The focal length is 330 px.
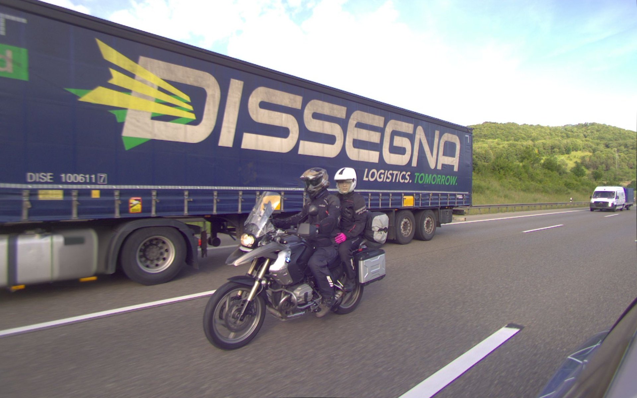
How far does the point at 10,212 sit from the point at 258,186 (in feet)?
12.4

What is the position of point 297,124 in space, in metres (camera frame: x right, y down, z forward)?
(-0.37, -1.50, 7.25)

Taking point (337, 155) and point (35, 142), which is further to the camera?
point (337, 155)

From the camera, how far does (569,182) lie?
248ft

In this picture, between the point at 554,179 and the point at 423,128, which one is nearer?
the point at 423,128

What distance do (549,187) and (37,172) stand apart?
73.5m

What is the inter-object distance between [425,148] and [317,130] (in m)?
4.61

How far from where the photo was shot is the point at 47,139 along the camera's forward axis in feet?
14.8

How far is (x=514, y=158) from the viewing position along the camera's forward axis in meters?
64.5

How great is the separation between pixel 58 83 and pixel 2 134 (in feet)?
3.09

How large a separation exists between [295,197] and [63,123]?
4168 millimetres

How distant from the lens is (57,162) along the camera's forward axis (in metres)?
4.58

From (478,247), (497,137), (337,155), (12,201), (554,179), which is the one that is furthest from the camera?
(554,179)

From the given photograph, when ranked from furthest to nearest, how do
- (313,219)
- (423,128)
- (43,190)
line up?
(423,128), (43,190), (313,219)

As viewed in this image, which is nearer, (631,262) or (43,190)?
(43,190)

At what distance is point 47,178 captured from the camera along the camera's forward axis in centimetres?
451

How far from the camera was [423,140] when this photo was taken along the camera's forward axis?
1049 cm

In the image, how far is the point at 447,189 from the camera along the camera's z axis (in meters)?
11.4

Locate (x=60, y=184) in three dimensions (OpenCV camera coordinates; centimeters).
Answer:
(-355, -14, 461)

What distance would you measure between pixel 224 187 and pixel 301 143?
2.10 meters

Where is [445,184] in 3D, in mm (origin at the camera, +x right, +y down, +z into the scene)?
(4532, -361, 11416)

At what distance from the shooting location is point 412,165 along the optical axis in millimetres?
10139

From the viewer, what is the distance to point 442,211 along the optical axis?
11.6 meters
